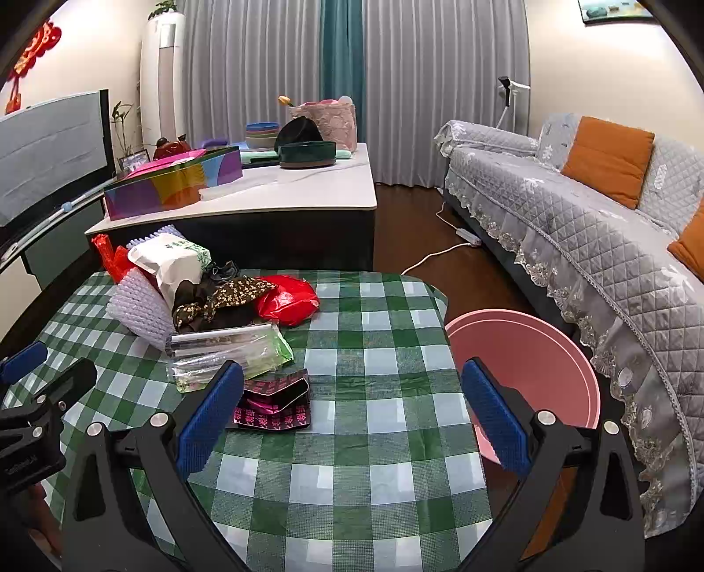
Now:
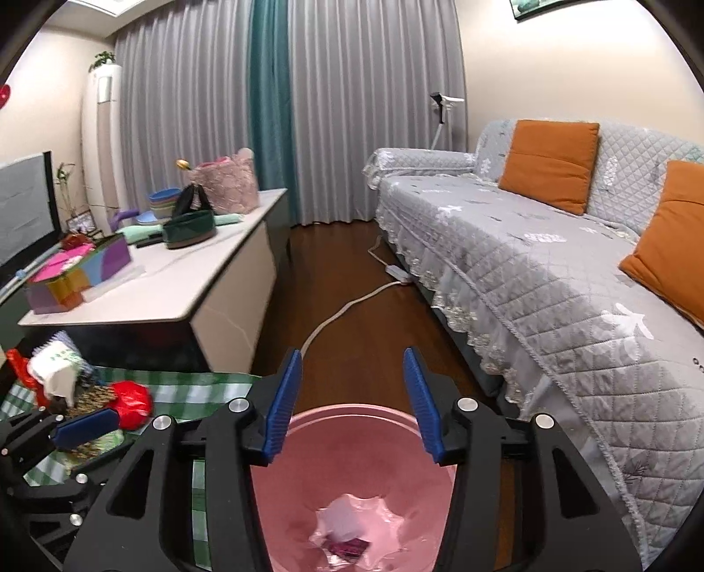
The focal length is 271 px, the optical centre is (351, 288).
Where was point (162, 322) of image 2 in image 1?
[344, 211]
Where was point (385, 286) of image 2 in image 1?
[457, 246]
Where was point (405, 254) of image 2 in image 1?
[480, 218]
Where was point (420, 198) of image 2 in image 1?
[501, 168]
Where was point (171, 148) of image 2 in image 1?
[235, 99]
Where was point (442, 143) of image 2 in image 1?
[505, 126]
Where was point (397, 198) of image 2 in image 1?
[475, 166]
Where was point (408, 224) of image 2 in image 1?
[487, 190]
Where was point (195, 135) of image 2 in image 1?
[262, 87]
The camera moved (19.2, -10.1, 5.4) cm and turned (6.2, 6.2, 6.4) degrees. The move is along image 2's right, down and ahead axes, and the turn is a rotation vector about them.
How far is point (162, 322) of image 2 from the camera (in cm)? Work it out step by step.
Same point in image 1: (344, 211)
Lens distortion: too large to triangulate
Depth ≈ 28.3 cm
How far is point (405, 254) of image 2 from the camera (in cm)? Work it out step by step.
Same point in image 1: (480, 218)
Lens distortion: too large to triangulate
Depth ≈ 111.4 cm
